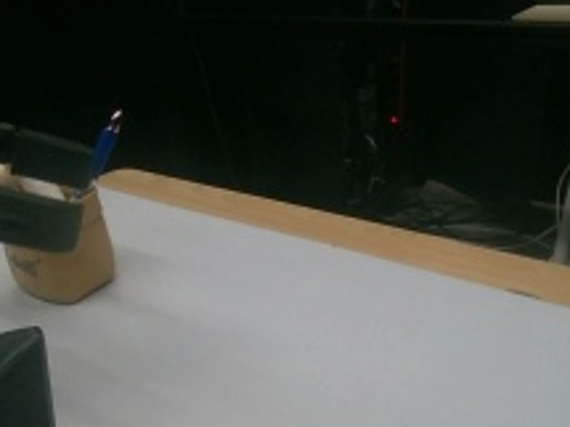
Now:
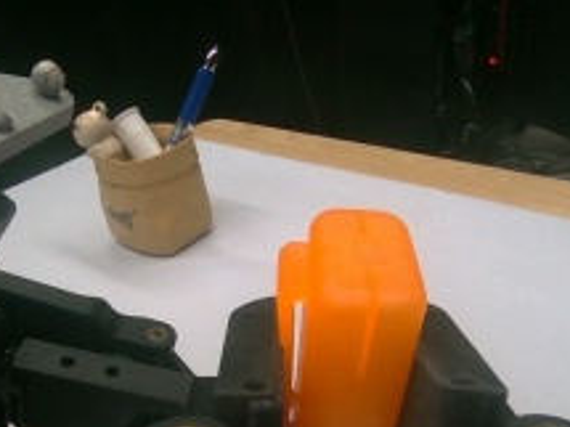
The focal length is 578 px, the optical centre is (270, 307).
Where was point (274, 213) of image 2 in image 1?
[176, 263]
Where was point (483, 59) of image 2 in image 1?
[386, 118]
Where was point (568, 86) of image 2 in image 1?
[460, 146]
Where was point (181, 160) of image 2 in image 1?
[85, 213]
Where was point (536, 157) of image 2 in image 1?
[435, 209]
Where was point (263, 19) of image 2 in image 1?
[178, 72]
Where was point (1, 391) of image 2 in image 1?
moved
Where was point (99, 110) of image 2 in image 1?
[4, 165]
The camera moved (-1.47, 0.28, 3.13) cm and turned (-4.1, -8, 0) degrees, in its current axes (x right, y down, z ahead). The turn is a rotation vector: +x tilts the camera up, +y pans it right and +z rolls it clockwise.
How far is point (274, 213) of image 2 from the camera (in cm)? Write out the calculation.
Same point in image 1: (176, 263)
Lens distortion: small
Corrected for the turn = (176, 263) rotated by (4.1, 8, 0) degrees = (257, 222)
Parallax in x = 257 - 274 = -17 px
Pixels from centre = 257 - 270 = -13 px
Depth = (focal length * move right - pixels from centre * move ahead) / parallax = (578 * (-1.47) - (-13) * 3.13) / (-17) = (-849.66 - (-40.69)) / (-17) = -808.97 / (-17) = 47.6 cm
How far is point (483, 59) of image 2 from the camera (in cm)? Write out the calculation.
Same point in image 1: (386, 118)
Lens distortion: small
Corrected for the turn = (386, 118) rotated by (4.1, 8, 0) degrees = (477, 62)
Parallax in x = 477 - 483 = -6 px, too small to triangulate
Estimated depth: about 194.5 cm
